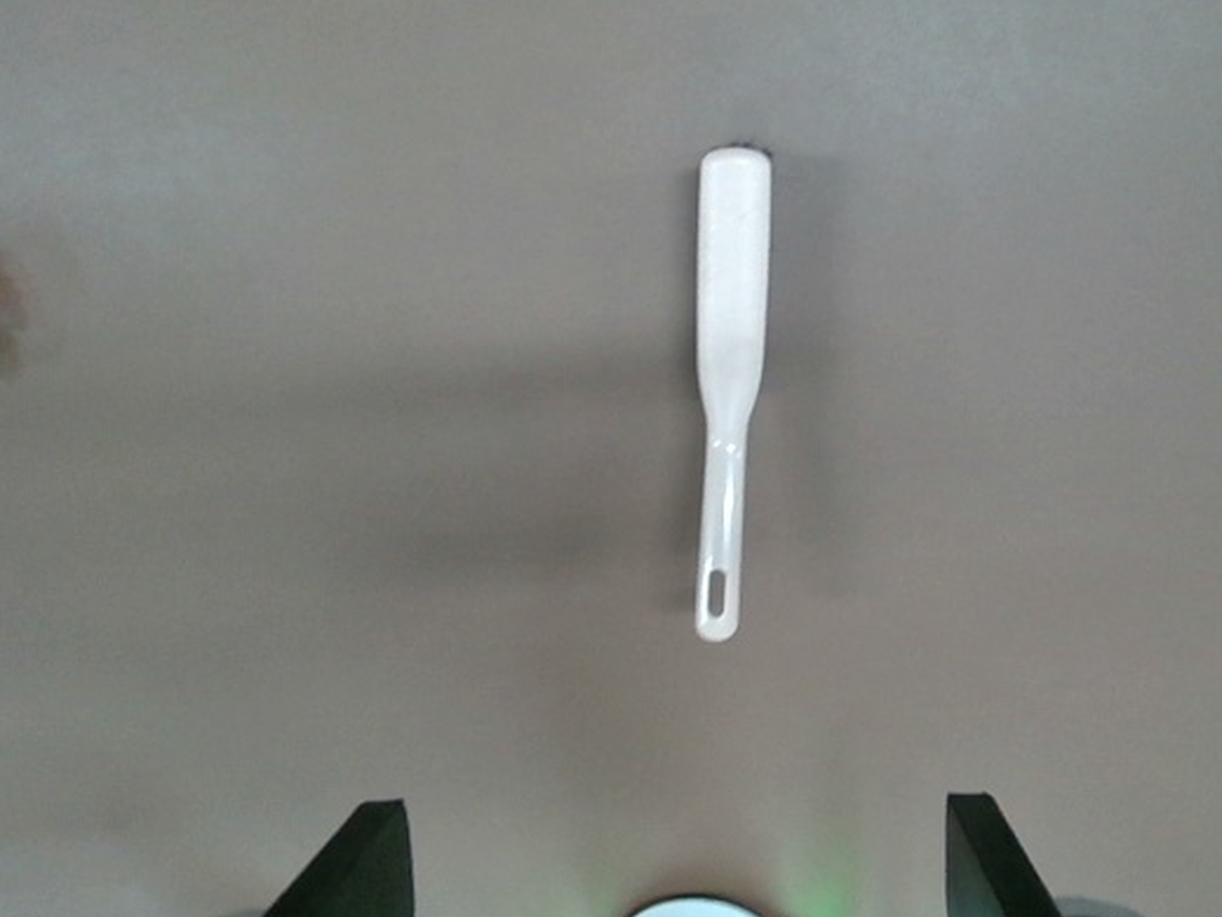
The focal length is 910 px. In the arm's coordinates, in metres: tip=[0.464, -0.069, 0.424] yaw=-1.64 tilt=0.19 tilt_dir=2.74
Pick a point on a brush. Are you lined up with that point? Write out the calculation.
Brush: pixel (727, 393)
Spot straight below the gripper: (754, 385)
Error right in the image ~ -0.016 m
Error up in the image ~ -0.004 m
Image right, in the arm's axes = (cos(yaw), sin(yaw)) = (cos(-1.64), sin(-1.64)) = (-0.069, -0.998)
Image up, in the arm's axes = (-sin(yaw), cos(yaw)) = (0.998, -0.069)
Move = error right * image right + error up * image up = -0.016 * (-0.069, -0.998) + (-0.004) * (0.998, -0.069) = (-0.003, 0.016) m
Goal = tip + move = (0.464, -0.069) + (-0.003, 0.016) = (0.461, -0.053) m
Distance to move = sqrt((-0.003)**2 + 0.016**2) = 0.016 m
Lined up (within 0.02 m)? 0.016 < 0.02, so yes
